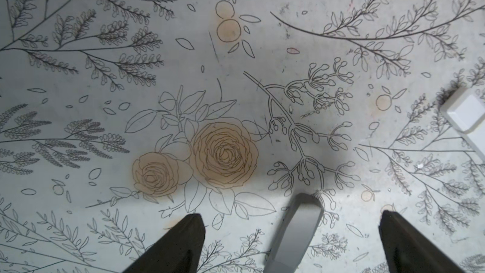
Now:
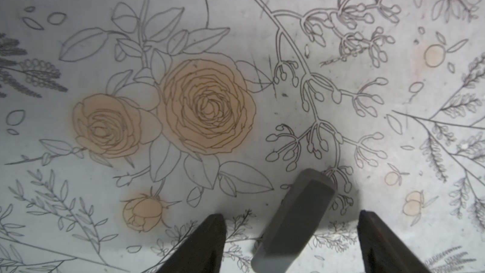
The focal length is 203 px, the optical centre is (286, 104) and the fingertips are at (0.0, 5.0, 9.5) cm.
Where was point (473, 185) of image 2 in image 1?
[434, 196]
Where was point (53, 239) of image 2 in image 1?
[115, 262]
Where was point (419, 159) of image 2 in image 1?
[386, 179]
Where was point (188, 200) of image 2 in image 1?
[212, 224]
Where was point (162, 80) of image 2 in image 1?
[192, 138]
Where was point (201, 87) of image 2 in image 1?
[219, 141]
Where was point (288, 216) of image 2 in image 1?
[288, 231]
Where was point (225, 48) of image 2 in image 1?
[234, 113]
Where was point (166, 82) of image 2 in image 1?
[195, 139]
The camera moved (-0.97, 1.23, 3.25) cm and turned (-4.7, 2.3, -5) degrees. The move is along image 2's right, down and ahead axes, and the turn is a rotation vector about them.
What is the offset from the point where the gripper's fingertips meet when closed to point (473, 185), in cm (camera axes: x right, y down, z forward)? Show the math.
Same point in image 1: (434, 196)
Lens distortion: small
Without the rotation = (434, 196) rotated by (4.7, -2.3, 5) degrees = (410, 186)
Parallax in x = 410 - 473 = -63 px
Pixels from centre = 410 - 286 = 124 px
Depth = (focal length · move right - pixels from centre · move ahead) / parallax = (203 · (-0.97) - 124 · 3.25) / (-63) = (-196.91 - 403) / (-63) = -599.91 / (-63) = 9.5 cm
Right of the camera ≈ 8.8 cm
Down from the camera ≈ 3.5 cm
Offset = (right, down, depth) - fingertips = (8.8, 3.5, 9.5) - (0.0, 5.0, 9.5) = (8.8, -1.5, 0.0) cm
Between the fingers? no
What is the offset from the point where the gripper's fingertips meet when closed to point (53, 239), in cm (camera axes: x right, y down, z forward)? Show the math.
Same point in image 1: (115, 262)
Lens distortion: small
Without the rotation = (115, 262) rotated by (4.7, -2.3, 5) degrees = (98, 227)
Parallax in x = 98 - 53 = 45 px
Pixels from centre = 98 - 286 = -188 px
Depth = (focal length · move right - pixels from centre · move ahead) / parallax = (203 · (-0.97) - (-188) · 3.25) / 45 = (-196.91 - (-611)) / 45 = 414.09 / 45 = 9.2 cm
Right of the camera ≈ -10.6 cm
Down from the camera ≈ 5.7 cm
Offset = (right, down, depth) - fingertips = (-10.6, 5.7, 9.2) - (0.0, 5.0, 9.5) = (-10.6, 0.7, -0.3) cm
Between the fingers? no
